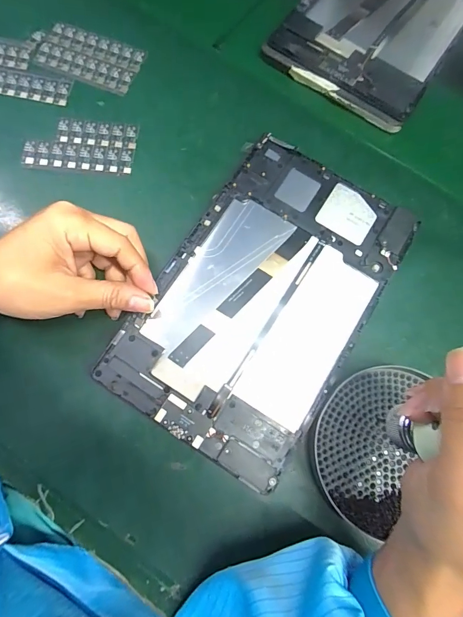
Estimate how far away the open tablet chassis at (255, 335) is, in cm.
27.0
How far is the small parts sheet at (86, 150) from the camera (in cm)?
31.1
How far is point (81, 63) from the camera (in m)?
0.331
